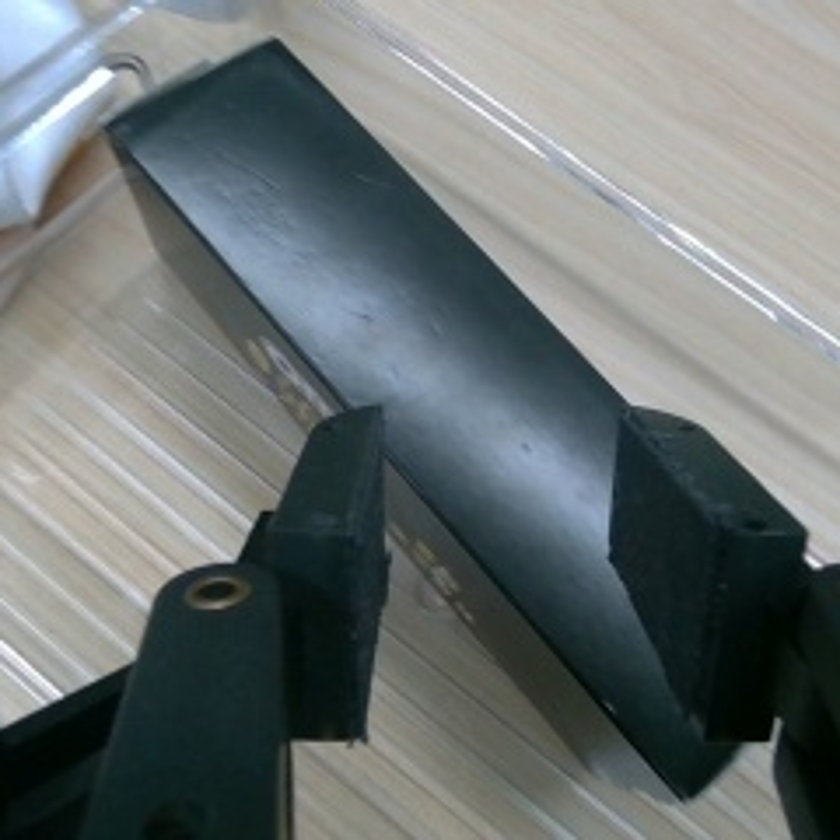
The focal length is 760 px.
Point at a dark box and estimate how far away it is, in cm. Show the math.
Pixel: (362, 302)
Opposite edges: (392, 467), (553, 333)
Span in pixels = sqrt((553 - 392)**2 + (467 - 333)**2) = 209 px
Real span ~ 4.6 cm
Depth = focal length * real span / span in pixels = 760 * 4.6 / 209 = 16.7 cm
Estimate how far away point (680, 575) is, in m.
0.08
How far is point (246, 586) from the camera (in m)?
0.07
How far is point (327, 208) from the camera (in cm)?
17.0
